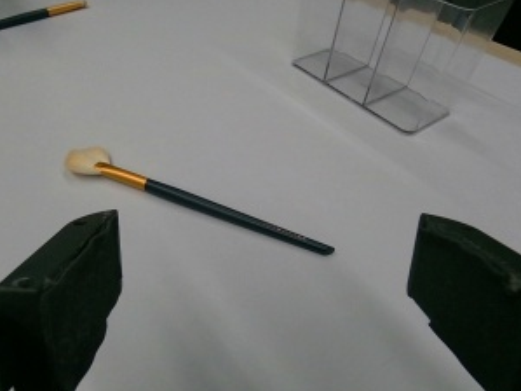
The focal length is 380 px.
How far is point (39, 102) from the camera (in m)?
0.283
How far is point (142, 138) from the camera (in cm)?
25.5
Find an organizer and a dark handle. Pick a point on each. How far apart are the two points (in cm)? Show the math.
Organizer: pixel (391, 46), depth: about 25.0 cm
Dark handle: pixel (157, 189), depth: about 21.4 cm
Gap in the image plane: about 17.6 cm
Depth gap = 25.0 - 21.4 = 3.6 cm
Distance = sqrt(gap in the image plane^2 + depth gap^2) = sqrt(17.6^2 + 3.6^2) = 18.0 cm
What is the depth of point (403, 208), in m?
0.216
